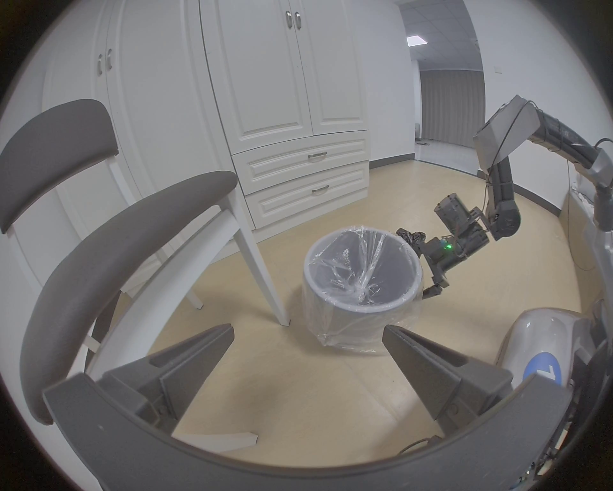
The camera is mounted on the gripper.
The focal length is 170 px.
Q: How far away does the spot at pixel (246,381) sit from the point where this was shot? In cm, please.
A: 34.6 cm
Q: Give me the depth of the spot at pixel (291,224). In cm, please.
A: 91.8 cm
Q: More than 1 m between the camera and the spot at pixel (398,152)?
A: Yes
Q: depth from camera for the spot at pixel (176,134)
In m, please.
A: 0.441 m
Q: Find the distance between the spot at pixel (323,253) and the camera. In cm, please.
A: 37.2 cm
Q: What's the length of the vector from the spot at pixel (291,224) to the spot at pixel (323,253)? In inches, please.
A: 22.7 in
